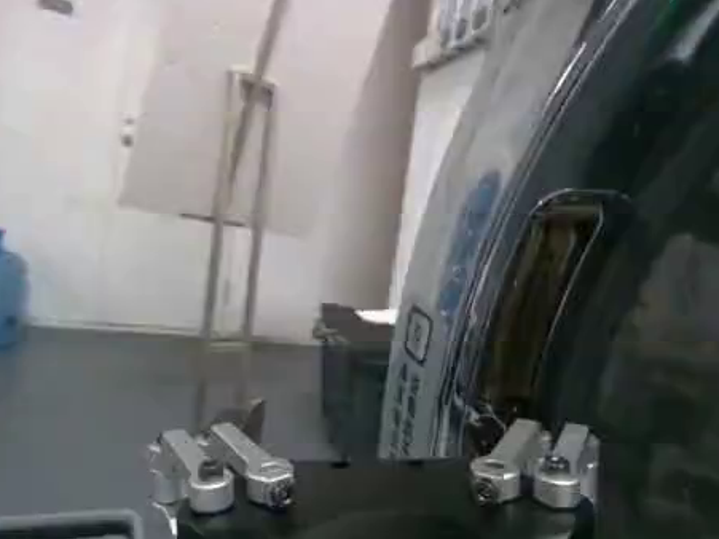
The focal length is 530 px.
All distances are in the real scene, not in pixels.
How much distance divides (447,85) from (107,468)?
1659mm

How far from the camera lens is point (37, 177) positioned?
2.92 m

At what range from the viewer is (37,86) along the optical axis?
286.8cm

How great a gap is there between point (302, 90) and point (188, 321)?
2266mm

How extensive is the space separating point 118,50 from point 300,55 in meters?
2.11

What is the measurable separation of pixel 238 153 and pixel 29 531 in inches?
41.07

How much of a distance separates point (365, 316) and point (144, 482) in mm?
832

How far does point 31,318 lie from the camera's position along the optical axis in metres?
2.98

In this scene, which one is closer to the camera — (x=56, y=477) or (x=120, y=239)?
(x=56, y=477)

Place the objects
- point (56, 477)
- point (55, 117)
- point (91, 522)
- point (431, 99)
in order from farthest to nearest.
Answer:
point (55, 117) → point (431, 99) → point (56, 477) → point (91, 522)

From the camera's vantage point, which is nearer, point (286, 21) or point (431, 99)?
point (286, 21)

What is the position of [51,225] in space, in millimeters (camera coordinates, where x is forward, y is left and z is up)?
(2982, 1775, 252)

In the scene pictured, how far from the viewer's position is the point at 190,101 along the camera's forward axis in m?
1.31

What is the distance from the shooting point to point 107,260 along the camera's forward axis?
10.294 ft

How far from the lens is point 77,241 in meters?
3.05

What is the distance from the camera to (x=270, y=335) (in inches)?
134.70

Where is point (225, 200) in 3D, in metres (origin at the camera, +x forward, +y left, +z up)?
(1.459, 0.372, 0.191)

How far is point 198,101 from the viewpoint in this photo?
1.32 meters

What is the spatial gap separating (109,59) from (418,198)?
6.982 ft

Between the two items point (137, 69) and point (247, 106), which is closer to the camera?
point (247, 106)

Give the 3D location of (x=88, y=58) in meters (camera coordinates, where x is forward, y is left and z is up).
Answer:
(2.964, 1.537, 1.194)

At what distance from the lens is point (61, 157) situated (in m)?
2.96

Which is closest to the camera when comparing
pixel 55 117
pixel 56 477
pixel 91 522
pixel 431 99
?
pixel 91 522
